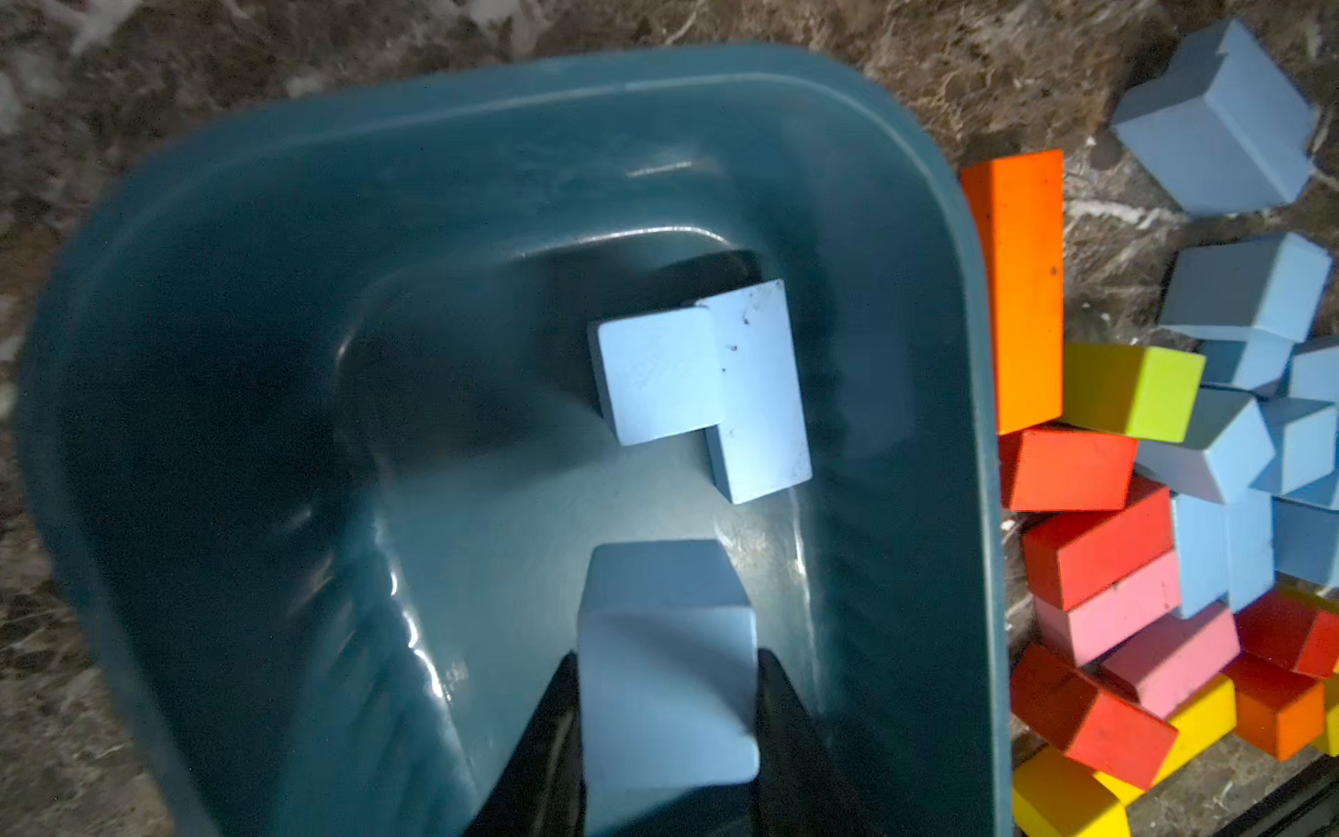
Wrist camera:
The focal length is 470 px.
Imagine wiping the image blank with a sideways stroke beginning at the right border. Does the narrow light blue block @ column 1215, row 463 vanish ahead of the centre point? Yes.
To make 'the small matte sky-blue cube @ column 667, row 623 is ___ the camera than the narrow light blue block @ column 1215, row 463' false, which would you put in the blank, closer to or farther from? Farther from.
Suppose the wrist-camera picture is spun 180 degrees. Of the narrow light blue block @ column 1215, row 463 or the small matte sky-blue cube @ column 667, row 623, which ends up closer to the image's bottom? The narrow light blue block.
